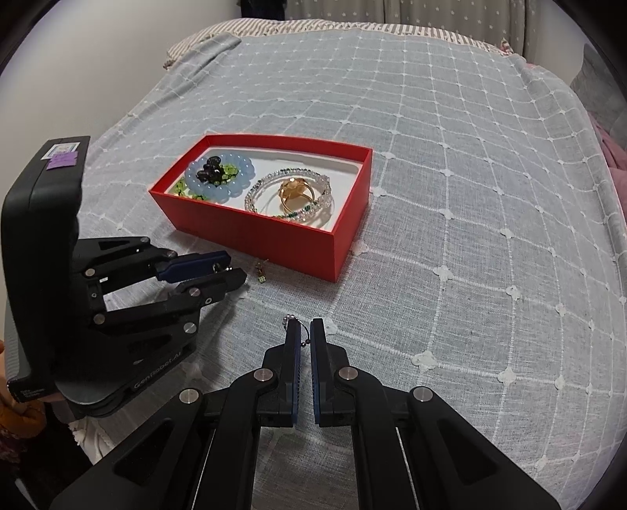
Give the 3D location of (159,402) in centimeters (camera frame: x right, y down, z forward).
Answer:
(-11.5, 10.6, 13.9)

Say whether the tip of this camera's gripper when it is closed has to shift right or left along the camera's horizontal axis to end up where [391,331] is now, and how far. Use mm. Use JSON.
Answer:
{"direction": "right", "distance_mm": 58}

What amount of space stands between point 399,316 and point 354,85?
491 millimetres

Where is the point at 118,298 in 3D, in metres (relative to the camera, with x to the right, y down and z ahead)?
(-0.194, 0.033, 0.192)

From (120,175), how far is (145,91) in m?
0.700

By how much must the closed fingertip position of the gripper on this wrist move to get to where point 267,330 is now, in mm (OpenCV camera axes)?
(-29, 10, 37)

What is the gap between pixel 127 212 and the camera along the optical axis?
0.863 ft

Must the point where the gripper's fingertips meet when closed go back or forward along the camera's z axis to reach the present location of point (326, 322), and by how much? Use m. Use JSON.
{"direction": "forward", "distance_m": 0.037}

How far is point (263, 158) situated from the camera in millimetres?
214

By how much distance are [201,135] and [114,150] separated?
34.8cm

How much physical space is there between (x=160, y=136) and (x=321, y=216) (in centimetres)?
46.1

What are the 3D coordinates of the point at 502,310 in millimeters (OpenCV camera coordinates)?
(163, 37, 150)

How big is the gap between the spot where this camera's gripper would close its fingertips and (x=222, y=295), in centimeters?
6.7

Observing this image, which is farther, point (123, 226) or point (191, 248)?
point (123, 226)

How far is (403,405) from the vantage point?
0.215ft

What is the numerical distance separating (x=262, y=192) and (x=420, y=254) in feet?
0.469

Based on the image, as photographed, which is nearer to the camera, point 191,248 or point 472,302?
point 472,302

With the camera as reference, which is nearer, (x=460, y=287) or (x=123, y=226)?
(x=460, y=287)

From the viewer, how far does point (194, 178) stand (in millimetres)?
204

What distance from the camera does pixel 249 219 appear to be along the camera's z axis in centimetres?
15.5

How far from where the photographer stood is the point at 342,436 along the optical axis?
0.401 ft

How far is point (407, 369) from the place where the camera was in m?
0.142

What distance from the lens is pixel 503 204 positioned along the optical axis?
0.210 m

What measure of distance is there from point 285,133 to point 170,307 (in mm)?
294

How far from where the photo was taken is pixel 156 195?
0.190 m

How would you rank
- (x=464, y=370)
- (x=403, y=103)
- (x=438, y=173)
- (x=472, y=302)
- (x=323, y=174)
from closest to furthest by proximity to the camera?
1. (x=464, y=370)
2. (x=472, y=302)
3. (x=323, y=174)
4. (x=438, y=173)
5. (x=403, y=103)

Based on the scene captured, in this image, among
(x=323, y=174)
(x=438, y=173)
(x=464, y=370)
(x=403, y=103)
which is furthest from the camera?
(x=403, y=103)
